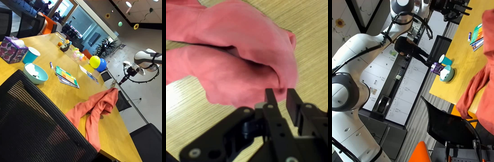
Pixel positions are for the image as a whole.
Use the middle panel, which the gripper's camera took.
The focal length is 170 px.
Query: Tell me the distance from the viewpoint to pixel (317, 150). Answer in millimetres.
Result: 86 millimetres
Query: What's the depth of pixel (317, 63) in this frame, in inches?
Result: 21 inches
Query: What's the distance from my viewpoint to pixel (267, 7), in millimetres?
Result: 443 millimetres
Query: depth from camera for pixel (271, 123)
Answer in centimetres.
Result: 10 centimetres
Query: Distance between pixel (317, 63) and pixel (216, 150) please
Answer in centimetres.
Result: 52 centimetres
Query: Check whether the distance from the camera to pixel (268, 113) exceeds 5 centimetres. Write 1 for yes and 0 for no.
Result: 1
